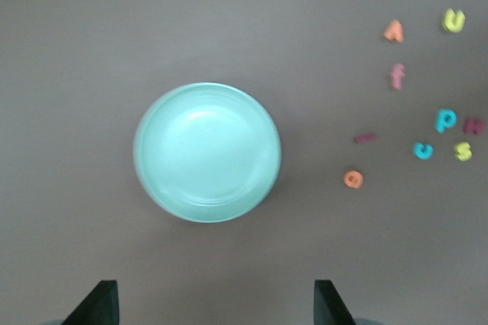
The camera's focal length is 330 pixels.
the green plate width ... 0.203 m
